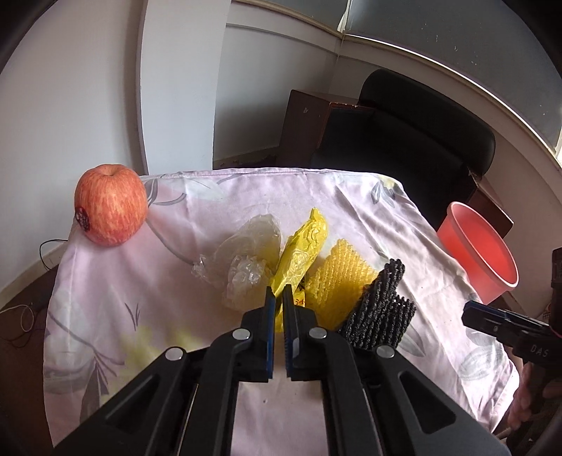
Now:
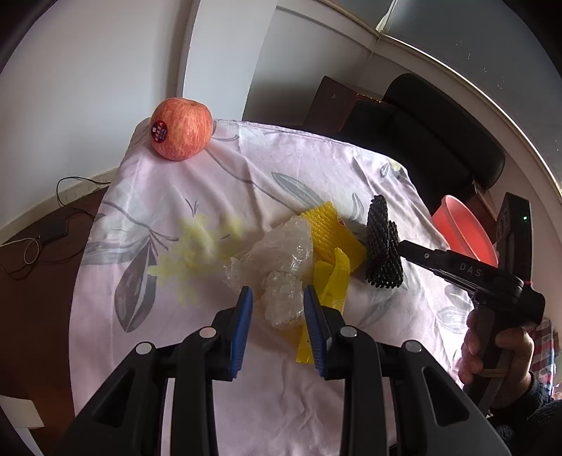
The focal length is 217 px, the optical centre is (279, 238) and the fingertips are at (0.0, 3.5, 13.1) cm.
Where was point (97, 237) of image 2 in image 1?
[48, 362]
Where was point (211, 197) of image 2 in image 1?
[153, 296]
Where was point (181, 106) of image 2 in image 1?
[97, 181]
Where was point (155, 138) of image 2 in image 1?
[82, 226]
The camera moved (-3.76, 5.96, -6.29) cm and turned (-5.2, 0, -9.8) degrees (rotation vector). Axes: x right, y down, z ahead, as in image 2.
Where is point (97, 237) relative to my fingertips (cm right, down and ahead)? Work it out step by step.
Same point in image 1: (48, 362)
Lens distortion: too large to triangulate
Estimated depth ≈ 14.2 cm
Right of the camera ≈ -16.1 cm
Down from the camera ≈ -0.1 cm
Offset = (right, down, depth) − fingertips = (-16.1, -0.1, 14.2) − (0.0, 3.5, 13.1) = (-16.1, -3.6, 1.1) cm
Between the fingers? no
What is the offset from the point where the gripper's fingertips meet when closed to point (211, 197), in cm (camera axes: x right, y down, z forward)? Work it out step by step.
Same point in image 1: (153, 296)
Lens distortion: too large to triangulate
Estimated depth ≈ 21.8 cm
Right of the camera ≈ -7.1 cm
Down from the camera ≈ -4.3 cm
Offset = (right, down, depth) − fingertips = (-7.1, -4.3, 21.8) − (0.0, 3.5, 13.1) = (-7.1, -7.8, 8.7) cm
Between the fingers? no
